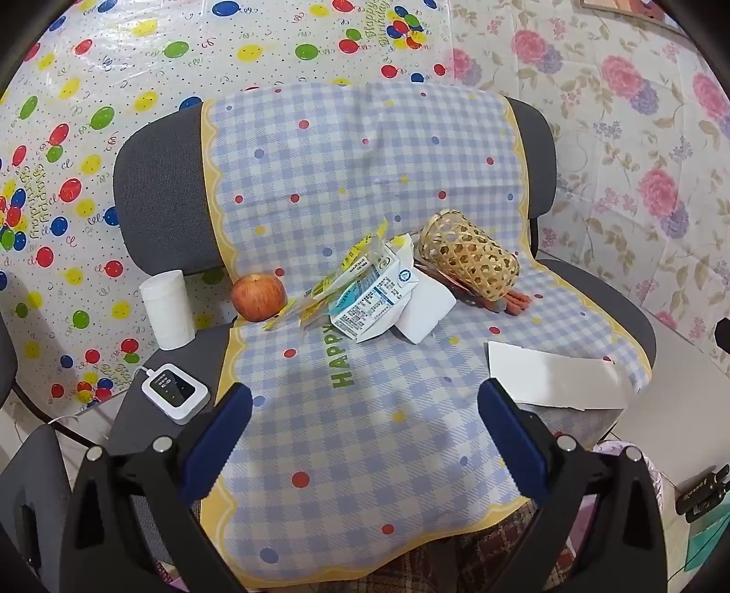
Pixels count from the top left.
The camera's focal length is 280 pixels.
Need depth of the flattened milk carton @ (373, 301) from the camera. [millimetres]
319mm, roughly.

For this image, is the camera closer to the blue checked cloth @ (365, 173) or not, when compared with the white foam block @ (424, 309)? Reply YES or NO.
NO

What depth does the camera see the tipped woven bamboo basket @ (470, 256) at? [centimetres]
The tipped woven bamboo basket @ (470, 256) sits about 35cm away.

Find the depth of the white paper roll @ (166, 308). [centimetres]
33cm, roughly.

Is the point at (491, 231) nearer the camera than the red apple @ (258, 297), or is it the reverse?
The red apple @ (258, 297), I think.

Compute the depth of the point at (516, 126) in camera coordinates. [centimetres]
Depth: 42cm.

